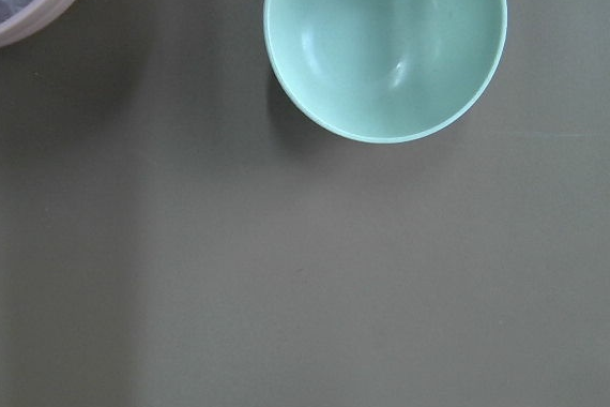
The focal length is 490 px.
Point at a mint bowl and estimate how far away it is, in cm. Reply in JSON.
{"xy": [385, 31], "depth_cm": 32.6}
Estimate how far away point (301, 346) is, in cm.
34.9
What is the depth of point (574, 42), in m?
0.340
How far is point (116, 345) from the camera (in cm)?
34.1
